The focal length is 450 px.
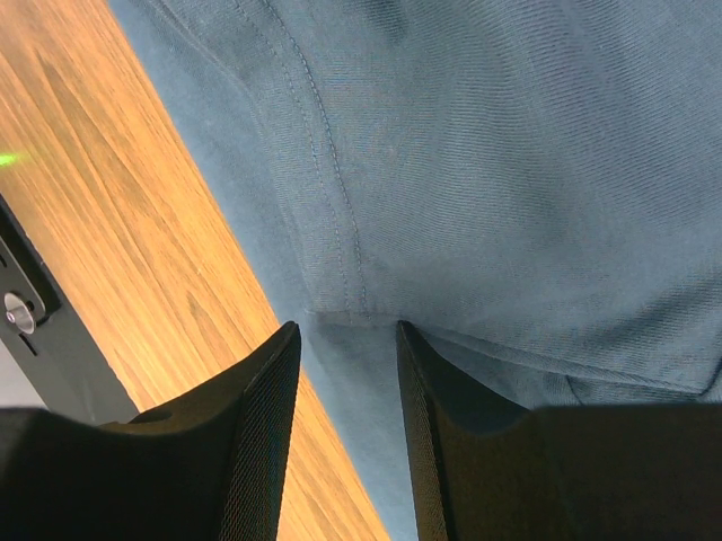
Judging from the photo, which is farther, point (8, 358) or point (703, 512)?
point (8, 358)

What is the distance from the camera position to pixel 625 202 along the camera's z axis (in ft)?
0.330

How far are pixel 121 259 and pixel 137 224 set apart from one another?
2.9 centimetres

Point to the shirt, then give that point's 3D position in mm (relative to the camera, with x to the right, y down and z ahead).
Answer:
(509, 169), at (35, -25, 107)

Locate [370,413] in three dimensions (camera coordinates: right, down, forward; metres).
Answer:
(0.003, 0.053, 0.170)

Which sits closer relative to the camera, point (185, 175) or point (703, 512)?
point (703, 512)

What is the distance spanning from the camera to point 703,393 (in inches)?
4.18

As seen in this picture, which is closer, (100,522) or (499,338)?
(100,522)

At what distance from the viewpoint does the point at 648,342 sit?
4.24 inches

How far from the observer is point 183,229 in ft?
0.623

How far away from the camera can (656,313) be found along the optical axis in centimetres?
10.5

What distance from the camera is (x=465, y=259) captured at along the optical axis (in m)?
0.122

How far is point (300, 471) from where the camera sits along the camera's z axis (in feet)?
0.714

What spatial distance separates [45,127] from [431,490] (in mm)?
239

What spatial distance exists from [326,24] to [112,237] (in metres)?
0.161

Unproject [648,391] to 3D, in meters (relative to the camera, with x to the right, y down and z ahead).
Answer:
(0.072, 0.030, 0.112)

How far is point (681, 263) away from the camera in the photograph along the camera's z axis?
0.101 meters

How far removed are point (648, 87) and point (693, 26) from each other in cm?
1.3
